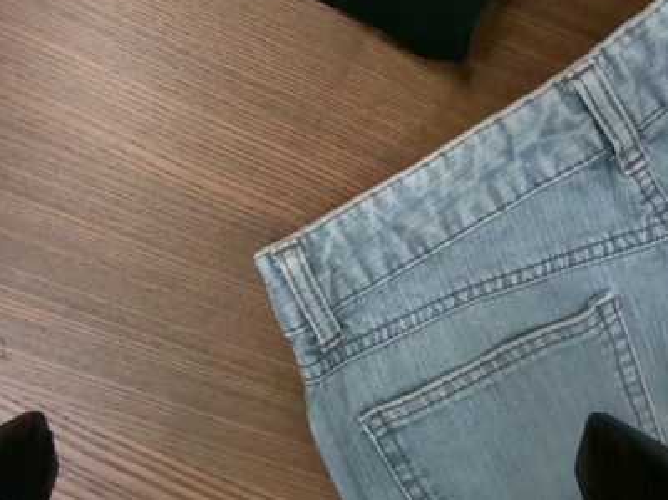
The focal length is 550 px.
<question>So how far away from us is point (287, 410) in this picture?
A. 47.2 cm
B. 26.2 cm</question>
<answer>B</answer>
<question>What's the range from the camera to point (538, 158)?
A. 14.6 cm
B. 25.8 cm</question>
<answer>B</answer>
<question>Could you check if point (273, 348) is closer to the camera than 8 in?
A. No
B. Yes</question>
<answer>A</answer>
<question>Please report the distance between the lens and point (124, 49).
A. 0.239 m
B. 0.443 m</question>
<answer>A</answer>
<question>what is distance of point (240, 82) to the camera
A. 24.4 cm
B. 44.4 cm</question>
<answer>A</answer>
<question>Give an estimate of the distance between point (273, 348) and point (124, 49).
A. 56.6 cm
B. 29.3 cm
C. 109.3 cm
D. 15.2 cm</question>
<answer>D</answer>
